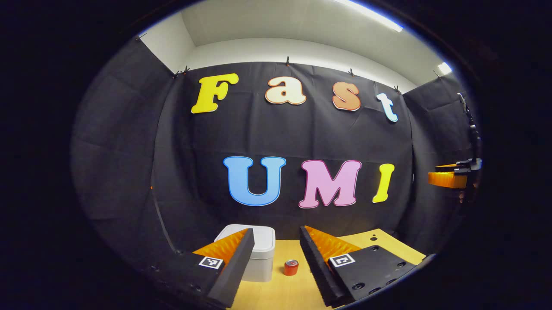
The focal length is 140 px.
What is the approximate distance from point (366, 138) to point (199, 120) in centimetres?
100.7

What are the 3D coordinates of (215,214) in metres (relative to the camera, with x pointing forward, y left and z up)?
(0.742, 0.376, -0.403)

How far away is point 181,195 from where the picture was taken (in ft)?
2.224

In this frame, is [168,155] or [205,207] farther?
[205,207]

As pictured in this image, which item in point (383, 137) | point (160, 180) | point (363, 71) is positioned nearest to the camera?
point (160, 180)

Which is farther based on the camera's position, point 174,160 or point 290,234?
point 290,234

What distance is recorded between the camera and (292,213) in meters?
0.731

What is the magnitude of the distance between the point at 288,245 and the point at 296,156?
0.640 meters

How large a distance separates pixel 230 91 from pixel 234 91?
0.094 ft

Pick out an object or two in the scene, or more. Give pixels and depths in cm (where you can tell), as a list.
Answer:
- desk (280,292)
- garbage bin (258,252): 32.1 cm
- pop can (291,267)

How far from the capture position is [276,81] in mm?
728

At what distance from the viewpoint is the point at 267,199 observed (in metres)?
0.720

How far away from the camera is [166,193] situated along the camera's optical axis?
60.6 cm

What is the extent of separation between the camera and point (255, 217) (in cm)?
73.9

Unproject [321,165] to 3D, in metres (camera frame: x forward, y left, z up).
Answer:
(0.698, -0.241, -0.044)

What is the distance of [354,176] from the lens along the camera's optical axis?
689 millimetres

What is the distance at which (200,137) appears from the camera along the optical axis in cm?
69.9

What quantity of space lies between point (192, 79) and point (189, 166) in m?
0.706
